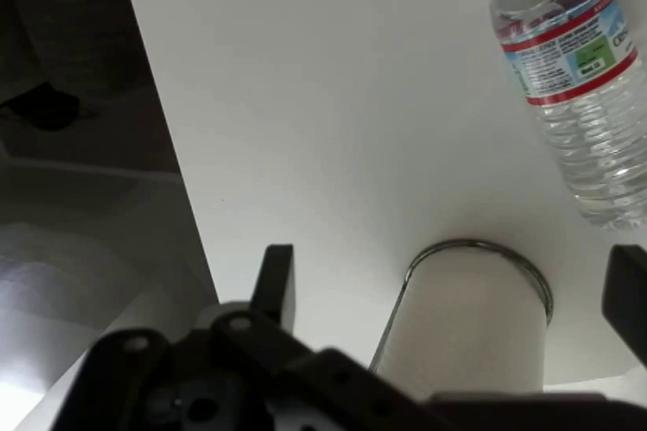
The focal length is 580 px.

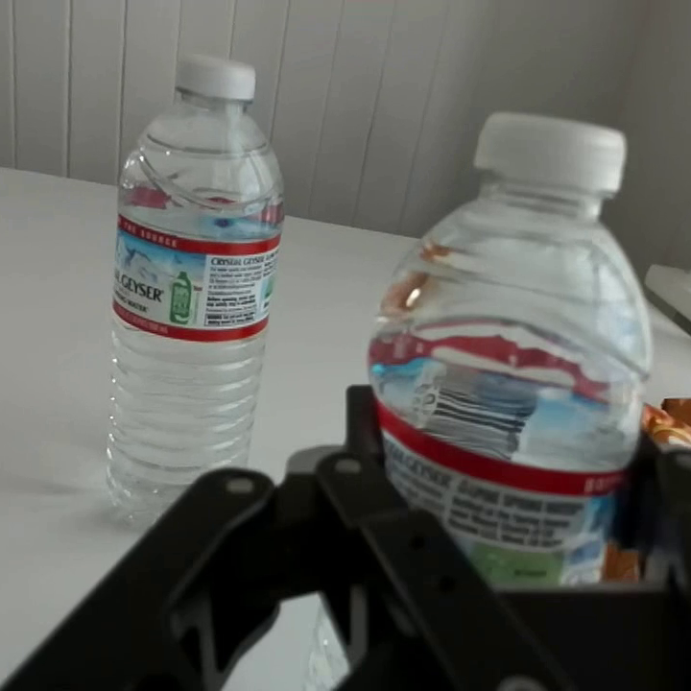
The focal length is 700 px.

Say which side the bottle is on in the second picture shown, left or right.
left
